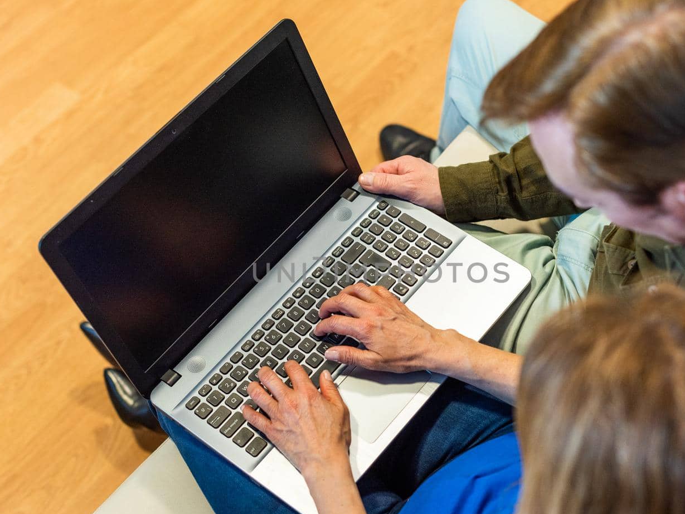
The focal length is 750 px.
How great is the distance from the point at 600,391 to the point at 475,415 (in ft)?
1.58

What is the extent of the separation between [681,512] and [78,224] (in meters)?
0.60

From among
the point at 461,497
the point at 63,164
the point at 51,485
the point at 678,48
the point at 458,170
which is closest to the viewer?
the point at 678,48

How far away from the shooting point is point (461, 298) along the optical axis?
0.96 metres

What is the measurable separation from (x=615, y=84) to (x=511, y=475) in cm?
44

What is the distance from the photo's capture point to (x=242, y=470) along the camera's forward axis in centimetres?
88

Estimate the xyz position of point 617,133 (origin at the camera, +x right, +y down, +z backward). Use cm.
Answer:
(22, -10, -59)

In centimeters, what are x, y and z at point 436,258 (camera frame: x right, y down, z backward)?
(12, 0, -98)

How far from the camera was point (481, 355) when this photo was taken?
88cm

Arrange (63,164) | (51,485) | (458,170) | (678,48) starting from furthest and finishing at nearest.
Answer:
(63,164) > (51,485) > (458,170) > (678,48)

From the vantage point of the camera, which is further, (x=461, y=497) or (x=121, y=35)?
(x=121, y=35)

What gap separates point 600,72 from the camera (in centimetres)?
59

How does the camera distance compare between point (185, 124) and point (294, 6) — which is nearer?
point (185, 124)

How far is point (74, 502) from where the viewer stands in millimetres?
1347

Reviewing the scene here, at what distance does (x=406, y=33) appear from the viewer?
5.67ft

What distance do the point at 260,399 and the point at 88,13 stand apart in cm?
128

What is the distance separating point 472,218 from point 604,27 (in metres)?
0.45

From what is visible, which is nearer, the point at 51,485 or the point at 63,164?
the point at 51,485

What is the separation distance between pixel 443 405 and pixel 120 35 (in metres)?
1.25

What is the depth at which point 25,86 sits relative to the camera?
173 cm

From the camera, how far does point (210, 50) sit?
1.73m

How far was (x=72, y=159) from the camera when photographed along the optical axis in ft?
5.39

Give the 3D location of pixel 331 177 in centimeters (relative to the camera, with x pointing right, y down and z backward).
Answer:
(-1, -10, -99)
